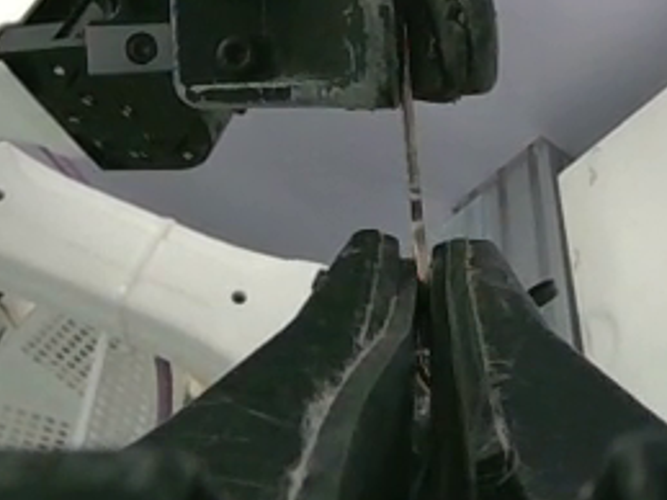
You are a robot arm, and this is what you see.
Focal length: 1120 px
(1) The surface at (444,91) and the surface at (202,207): which is further from the camera?
Solution: My answer is the surface at (202,207).
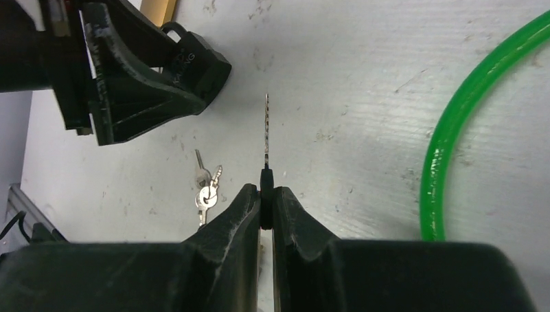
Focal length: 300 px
(2) The surface at (237,53) and the surface at (293,161): which is further from the camera?
Solution: My answer is the surface at (237,53).
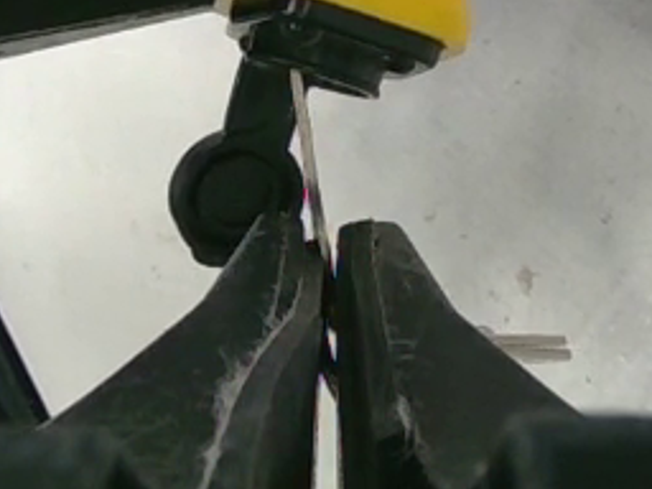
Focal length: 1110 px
(3) The surface at (187,261) and the surface at (640,14): which is further from the camera?
Solution: My answer is the surface at (187,261).
